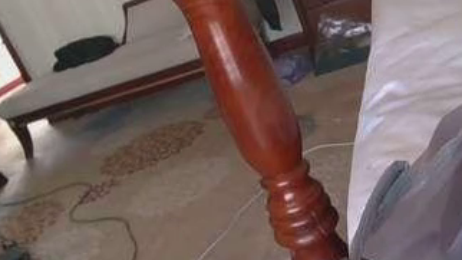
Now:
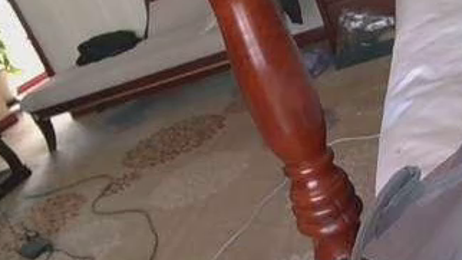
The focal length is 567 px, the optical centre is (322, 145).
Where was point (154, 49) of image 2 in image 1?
[132, 55]
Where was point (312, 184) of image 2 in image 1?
[288, 196]
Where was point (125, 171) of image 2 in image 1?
[103, 178]
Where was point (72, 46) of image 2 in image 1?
[49, 52]
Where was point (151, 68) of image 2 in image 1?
[129, 74]
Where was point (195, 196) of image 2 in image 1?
[175, 203]
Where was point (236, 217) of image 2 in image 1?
[215, 225]
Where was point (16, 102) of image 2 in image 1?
out of view
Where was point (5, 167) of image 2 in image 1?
out of view
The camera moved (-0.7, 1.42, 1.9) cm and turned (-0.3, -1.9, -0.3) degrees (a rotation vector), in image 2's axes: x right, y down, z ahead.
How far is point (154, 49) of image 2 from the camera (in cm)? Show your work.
In image 1: (132, 55)
Lens distortion: small
With the camera's turn undone = (132, 55) rotated by (0.3, 1.9, 0.3) degrees = (153, 52)
Disparity in y = 52 - 49 = 3 px, too small to triangulate
Depth ≈ 343.6 cm
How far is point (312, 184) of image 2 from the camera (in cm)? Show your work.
In image 1: (288, 196)
Lens distortion: small
With the camera's turn undone = (288, 196) rotated by (0.3, 1.9, 0.3) degrees = (307, 193)
Disparity in y = 193 - 184 = 9 px, too small to triangulate
Depth ≈ 81.5 cm
